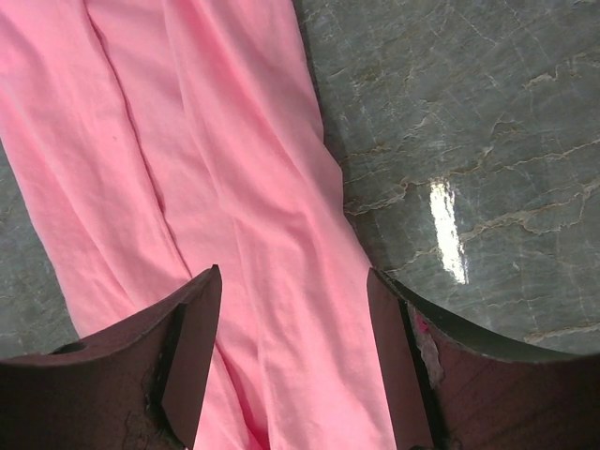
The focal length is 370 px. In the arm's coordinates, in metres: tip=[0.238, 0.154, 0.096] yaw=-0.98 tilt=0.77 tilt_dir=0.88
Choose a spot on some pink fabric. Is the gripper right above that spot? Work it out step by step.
Pink fabric: pixel (161, 130)
Spot straight below the gripper: (326, 244)
Error right in the image ≈ -0.110 m
Error up in the image ≈ 0.070 m
Image right, in the arm's axes = (cos(yaw), sin(yaw)) = (cos(-0.98), sin(-0.98)) = (0.557, -0.830)
Image up, in the arm's axes = (-sin(yaw), cos(yaw)) = (0.830, 0.557)
Move = error right × image right + error up × image up = -0.110 × (0.557, -0.830) + 0.070 × (0.830, 0.557) = (-0.003, 0.130) m
Goal = tip + move = (0.238, 0.154) + (-0.003, 0.130) = (0.235, 0.284) m
Distance to move = √((-0.003)² + 0.130²) = 0.130 m
Lined up (within 0.02 m)? 0.130 ≥ 0.02, so no
